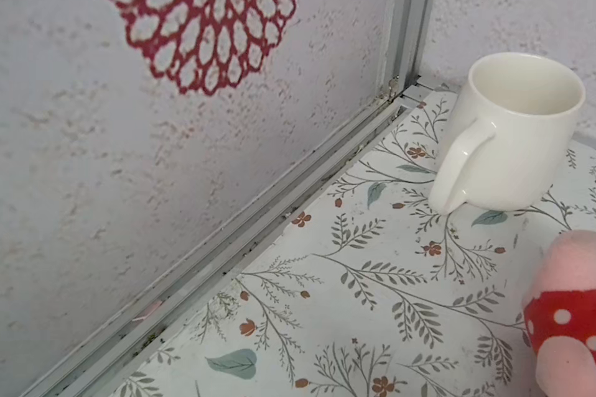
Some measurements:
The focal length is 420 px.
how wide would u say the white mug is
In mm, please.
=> The span of the white mug from edge to edge is 86 millimetres.
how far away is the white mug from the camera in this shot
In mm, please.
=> In camera coordinates, the white mug has a depth of 281 millimetres.
